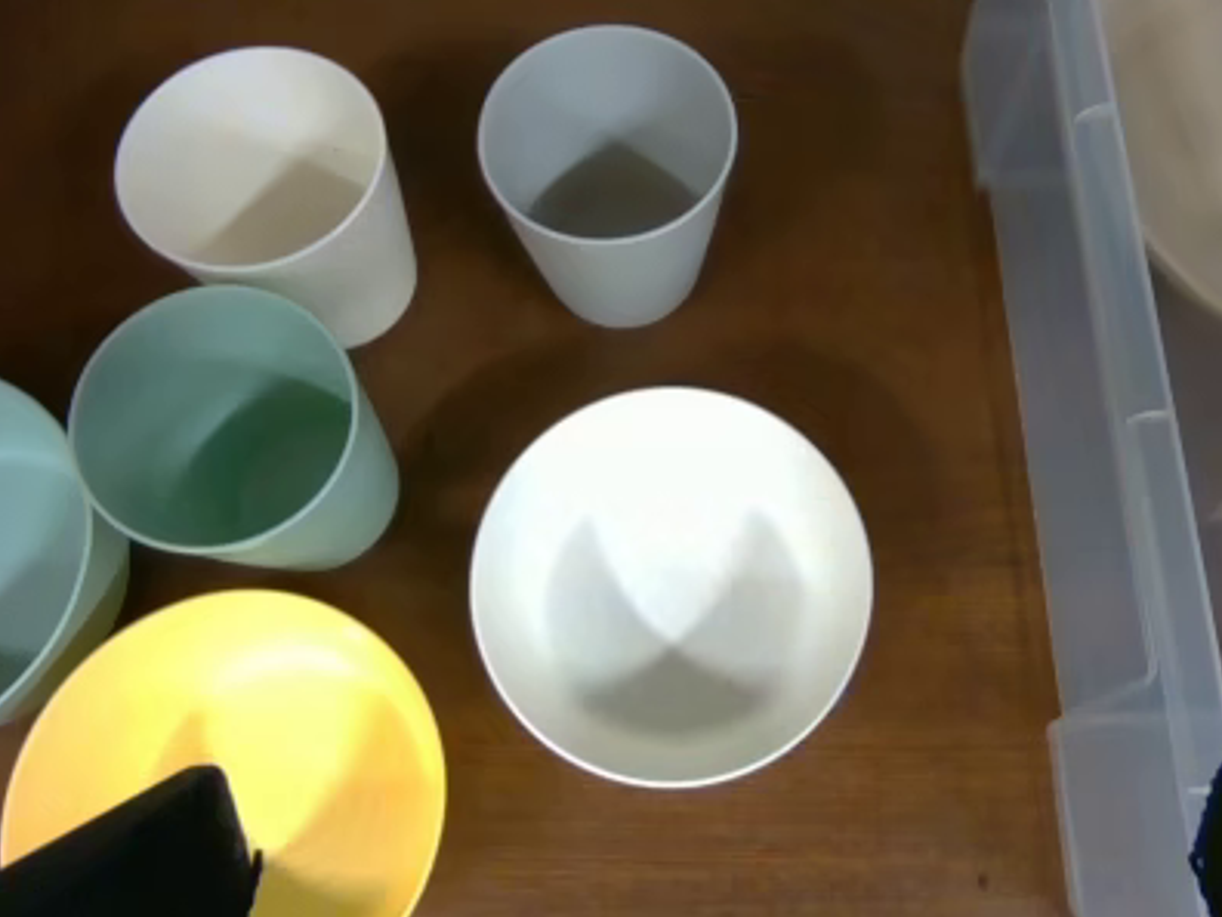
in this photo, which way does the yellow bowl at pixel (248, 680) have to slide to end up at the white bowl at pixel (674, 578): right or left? Right
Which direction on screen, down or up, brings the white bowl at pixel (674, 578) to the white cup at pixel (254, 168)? Up
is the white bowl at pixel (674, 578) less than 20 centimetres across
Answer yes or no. Yes
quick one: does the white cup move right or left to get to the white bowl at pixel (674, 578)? Right
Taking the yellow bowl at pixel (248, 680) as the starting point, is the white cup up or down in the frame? Up
